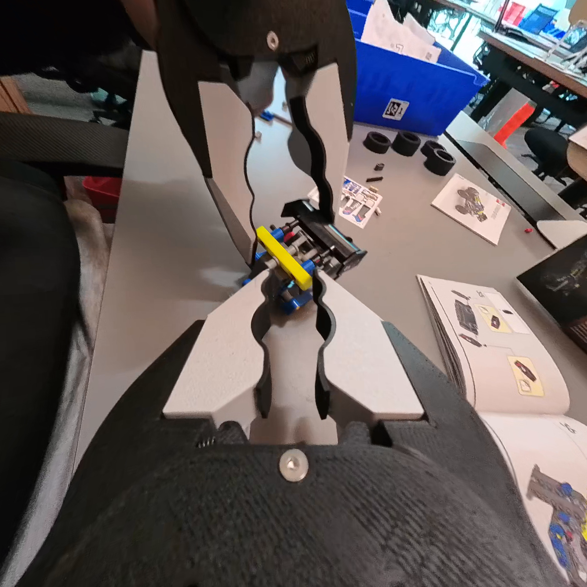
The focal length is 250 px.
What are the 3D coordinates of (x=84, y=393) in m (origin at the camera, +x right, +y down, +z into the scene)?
(-0.131, 0.062, 0.154)

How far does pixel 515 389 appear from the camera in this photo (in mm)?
206

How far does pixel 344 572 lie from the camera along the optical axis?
0.04 meters

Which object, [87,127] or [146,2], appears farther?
[87,127]

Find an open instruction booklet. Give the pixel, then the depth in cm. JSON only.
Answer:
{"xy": [495, 349], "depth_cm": 22.1}

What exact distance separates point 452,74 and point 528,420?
52.1cm

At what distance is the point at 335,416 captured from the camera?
0.08m

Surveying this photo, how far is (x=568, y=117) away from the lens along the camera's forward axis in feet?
4.25

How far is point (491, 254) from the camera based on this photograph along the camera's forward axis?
0.33 metres

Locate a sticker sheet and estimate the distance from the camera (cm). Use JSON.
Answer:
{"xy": [359, 200], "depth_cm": 32.2}

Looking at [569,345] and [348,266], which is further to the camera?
[569,345]

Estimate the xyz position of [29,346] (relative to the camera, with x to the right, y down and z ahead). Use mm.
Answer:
(-159, 32, 148)

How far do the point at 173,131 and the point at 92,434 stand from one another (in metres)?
0.33

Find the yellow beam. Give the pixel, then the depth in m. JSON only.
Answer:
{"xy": [281, 257], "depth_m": 0.159}

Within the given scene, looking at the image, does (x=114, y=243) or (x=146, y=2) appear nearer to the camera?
(x=146, y=2)

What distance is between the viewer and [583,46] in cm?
148.7

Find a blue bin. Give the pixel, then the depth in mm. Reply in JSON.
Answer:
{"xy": [413, 79], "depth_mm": 409}

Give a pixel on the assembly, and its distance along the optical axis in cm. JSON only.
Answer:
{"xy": [320, 231], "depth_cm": 17.2}

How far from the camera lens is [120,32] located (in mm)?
185

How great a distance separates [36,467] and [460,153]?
0.71 m

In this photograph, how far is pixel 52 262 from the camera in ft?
0.59

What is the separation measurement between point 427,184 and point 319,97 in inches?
12.89
